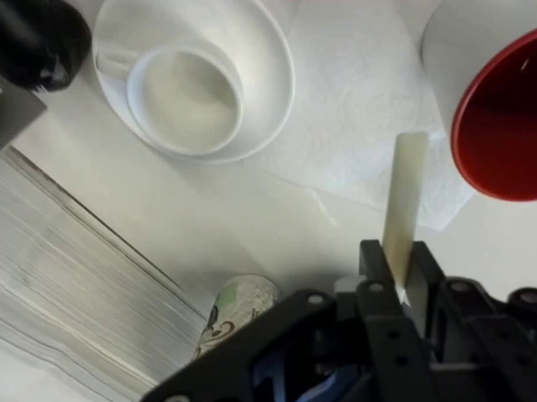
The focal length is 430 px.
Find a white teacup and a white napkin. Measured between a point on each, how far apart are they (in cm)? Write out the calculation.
White teacup: pixel (181, 77), depth: about 23.5 cm
White napkin: pixel (363, 91), depth: about 29.2 cm
Gap across the image: about 10.6 cm
Depth gap = 29.2 - 23.5 = 5.7 cm
Distance = sqrt(gap across the image^2 + depth gap^2) = sqrt(10.6^2 + 5.7^2) = 12.0 cm
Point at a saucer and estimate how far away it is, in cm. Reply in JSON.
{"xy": [254, 43], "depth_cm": 25.9}
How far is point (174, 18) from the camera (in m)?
0.25
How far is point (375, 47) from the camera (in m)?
0.27
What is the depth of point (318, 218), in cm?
36.4
